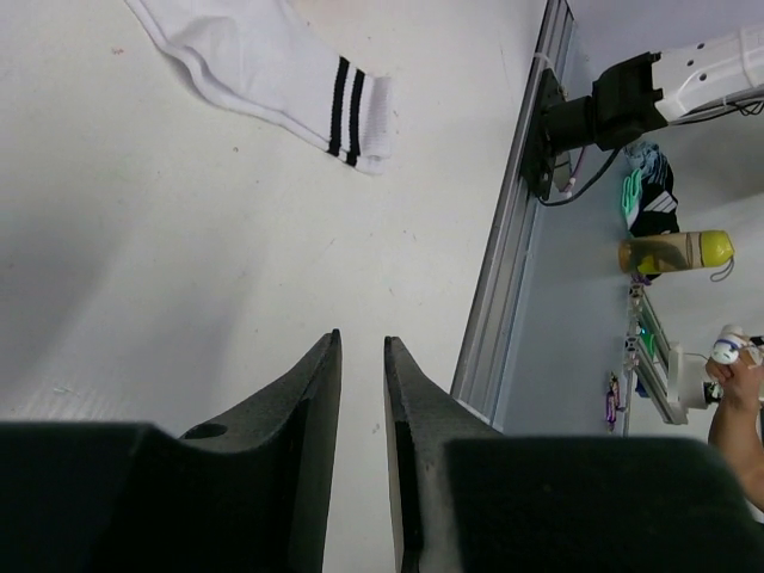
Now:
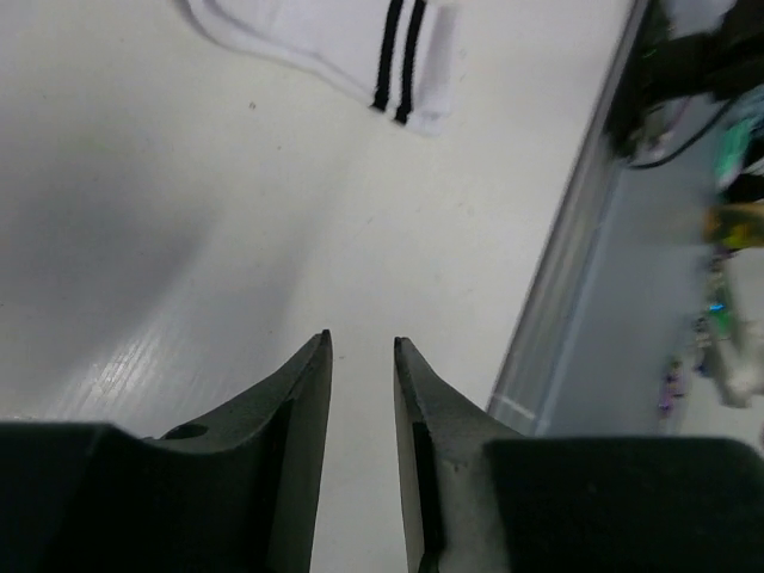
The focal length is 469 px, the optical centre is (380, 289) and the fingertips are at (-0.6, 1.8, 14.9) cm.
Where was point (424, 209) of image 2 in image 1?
[375, 234]
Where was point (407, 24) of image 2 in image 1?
[351, 89]
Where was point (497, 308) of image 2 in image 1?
[445, 321]
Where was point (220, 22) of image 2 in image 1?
[212, 86]
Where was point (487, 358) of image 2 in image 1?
[441, 366]
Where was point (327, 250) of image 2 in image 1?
[298, 266]
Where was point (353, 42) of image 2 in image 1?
[311, 102]
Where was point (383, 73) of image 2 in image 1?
[335, 126]
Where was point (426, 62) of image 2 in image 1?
[368, 118]
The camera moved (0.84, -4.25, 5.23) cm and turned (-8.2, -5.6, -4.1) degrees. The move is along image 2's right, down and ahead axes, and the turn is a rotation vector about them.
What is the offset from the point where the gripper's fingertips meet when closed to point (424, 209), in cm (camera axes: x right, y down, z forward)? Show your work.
Match in image 1: (375, 234)
Lens distortion: small
Corrected for the turn = (375, 234) rotated by (8.2, 5.6, 4.1) degrees = (428, 165)
Disparity in y = 165 - 209 = -44 px
Pixels from centre = 165 - 289 = -124 px
Depth = (focal length * move down - pixels from centre * move ahead) / disparity = (469 * (-4.25) - (-124) * 5.23) / (-44) = (-1993.25 - (-648.52)) / (-44) = -1344.73 / (-44) = 30.6 cm
Right of the camera = (x - centre x) * depth / focal length = (424 - 380) * 30.6 / 469 = 2.9 cm
Down from the camera = (y - centre y) * depth / focal length = (209 - 289) * 30.6 / 469 = -5.2 cm
Offset = (right, down, depth) - fingertips = (2.9, -5.2, 30.6) - (-0.6, 1.8, 14.9) = (3.5, -7.0, 15.7) cm
Between the fingers? no
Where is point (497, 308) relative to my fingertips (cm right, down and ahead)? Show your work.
Match in image 1: (445, 321)
Lens distortion: small
Corrected for the turn = (445, 321) rotated by (8.2, 5.6, 4.1) degrees = (492, 260)
Disparity in y = 260 - 308 = -48 px
Pixels from centre = 260 - 289 = -29 px
Depth = (focal length * move down - pixels from centre * move ahead) / disparity = (469 * (-4.25) - (-29) * 5.23) / (-48) = (-1993.25 - (-151.67)) / (-48) = -1841.58 / (-48) = 38.4 cm
Right of the camera = (x - centre x) * depth / focal length = (497 - 380) * 38.4 / 469 = 9.6 cm
Down from the camera = (y - centre y) * depth / focal length = (308 - 289) * 38.4 / 469 = 1.6 cm
Offset = (right, down, depth) - fingertips = (9.6, 1.6, 38.4) - (-0.6, 1.8, 14.9) = (10.2, -0.2, 23.5) cm
Between the fingers? no
